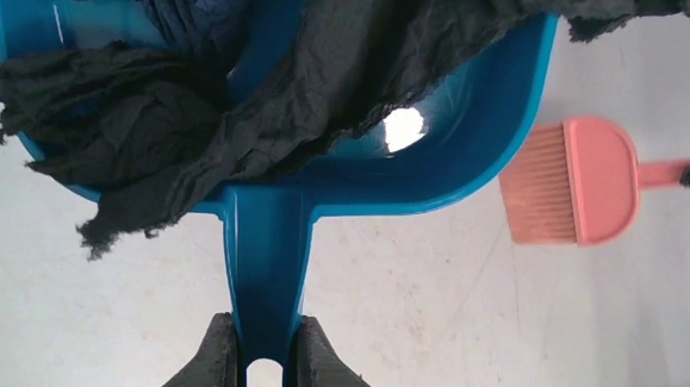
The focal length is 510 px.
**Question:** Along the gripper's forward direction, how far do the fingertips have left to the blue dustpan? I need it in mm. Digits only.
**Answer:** 15

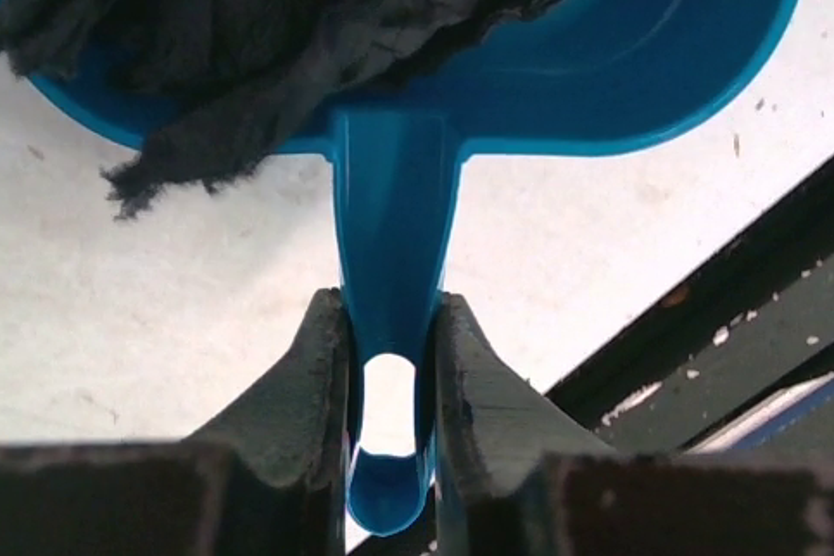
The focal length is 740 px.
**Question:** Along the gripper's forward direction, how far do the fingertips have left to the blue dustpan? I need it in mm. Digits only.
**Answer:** 16

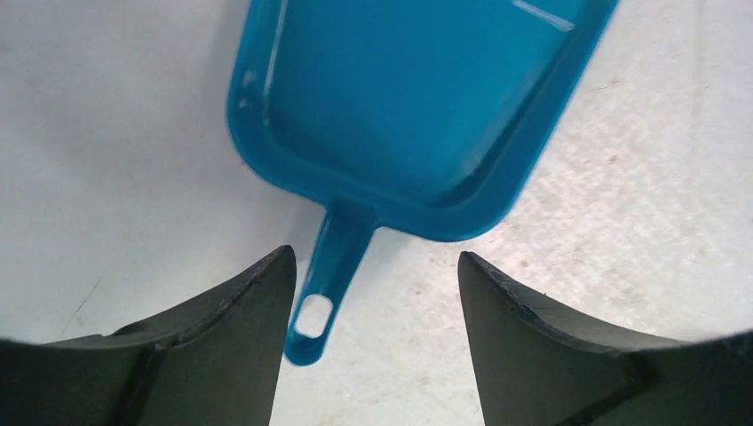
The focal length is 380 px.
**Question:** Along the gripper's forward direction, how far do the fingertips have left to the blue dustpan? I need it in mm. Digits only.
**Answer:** 56

